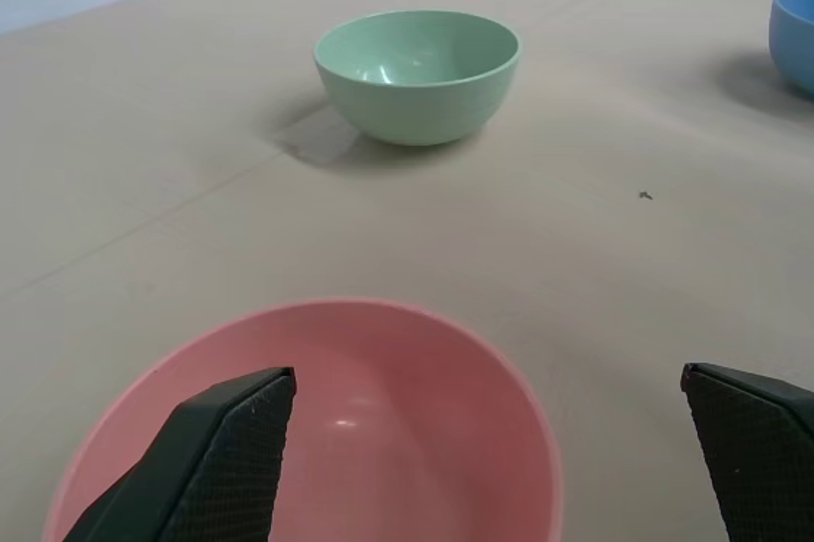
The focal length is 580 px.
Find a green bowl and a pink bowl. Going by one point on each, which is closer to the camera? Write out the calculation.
Green bowl: at (418, 72), depth ≈ 39.1 cm
Pink bowl: at (351, 478), depth ≈ 20.7 cm
Depths: 20.7 < 39.1
Closer: pink bowl
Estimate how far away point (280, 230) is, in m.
0.312
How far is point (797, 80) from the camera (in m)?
0.394
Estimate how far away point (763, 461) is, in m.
0.079
